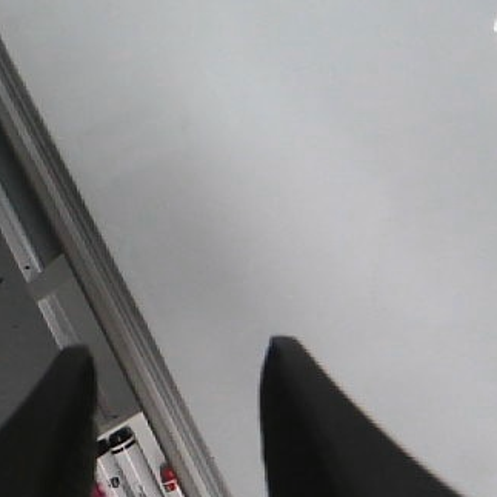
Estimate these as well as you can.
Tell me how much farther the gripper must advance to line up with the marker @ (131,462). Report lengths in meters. I'd say 0.271 m.
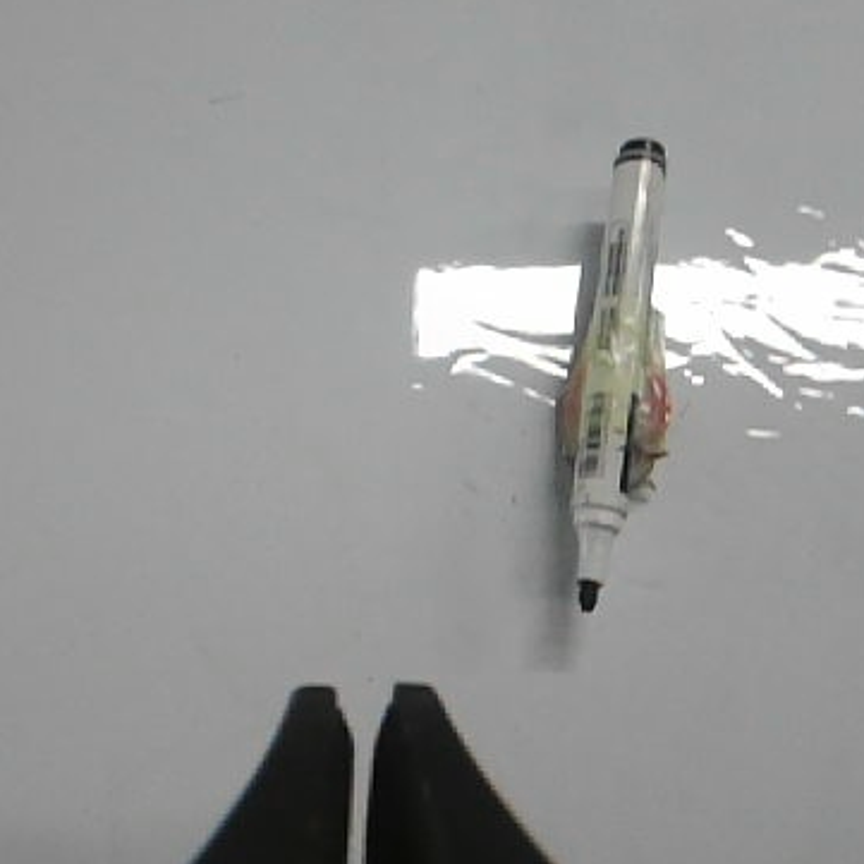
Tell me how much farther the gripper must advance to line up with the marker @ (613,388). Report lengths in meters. I'd say 0.199 m.
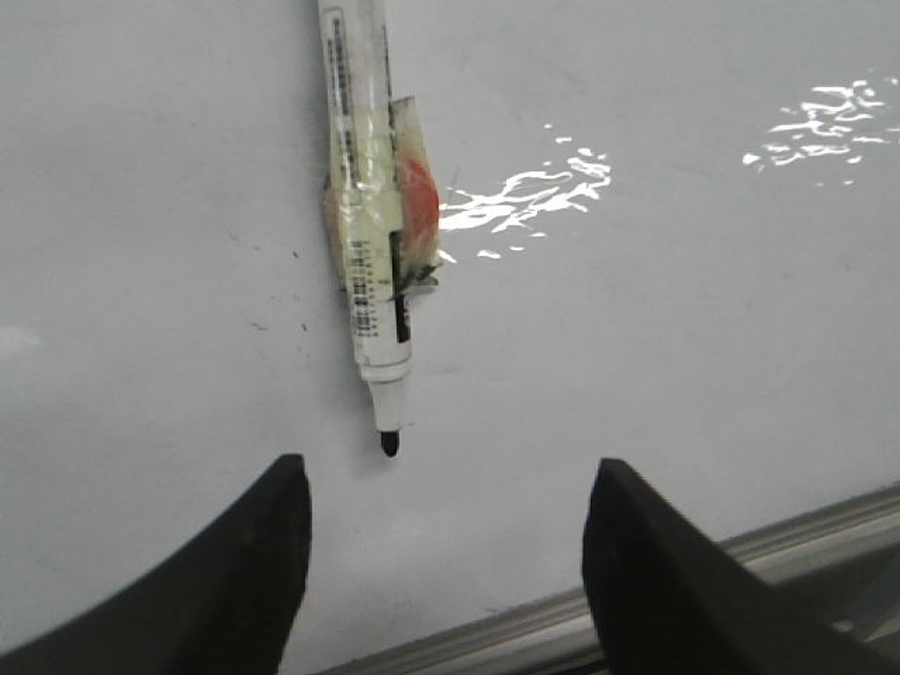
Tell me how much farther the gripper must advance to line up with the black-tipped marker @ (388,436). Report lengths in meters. I'd say 0.059 m.
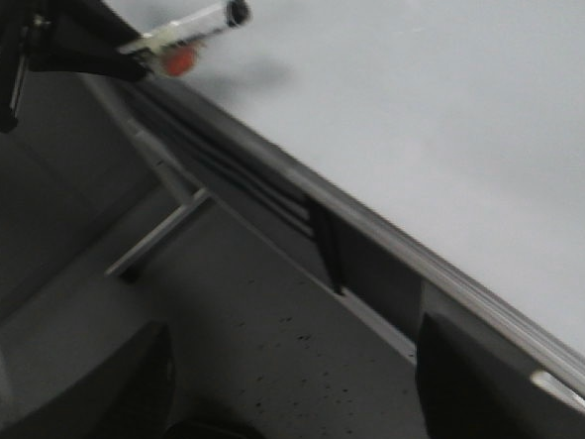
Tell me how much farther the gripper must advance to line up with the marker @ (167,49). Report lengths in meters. I'd say 0.225 m.
